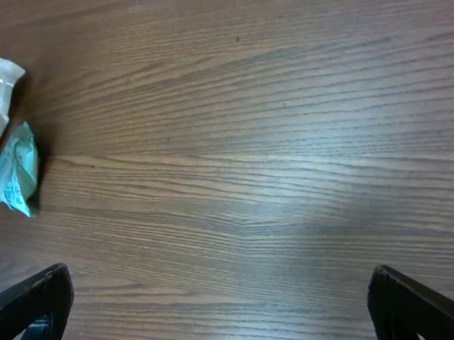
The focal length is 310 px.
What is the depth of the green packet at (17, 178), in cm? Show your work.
Physical span ≈ 10.4 cm
Opposite edges: (8, 205), (32, 134)
Span in pixels = √((32 - 8)² + (205 - 134)²) = 75 px
Distance from the camera = focal length × physical span / span in pixels = 310 × 10.4 / 75 = 43.0 cm
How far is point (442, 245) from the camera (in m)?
0.28
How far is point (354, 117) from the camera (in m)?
0.32
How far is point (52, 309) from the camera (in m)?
0.09
